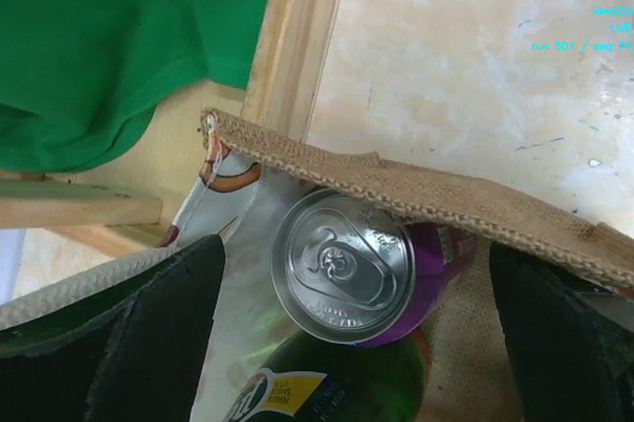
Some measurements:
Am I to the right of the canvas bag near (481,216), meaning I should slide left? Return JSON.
{"result": false}
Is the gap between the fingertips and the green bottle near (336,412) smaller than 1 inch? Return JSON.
{"result": false}
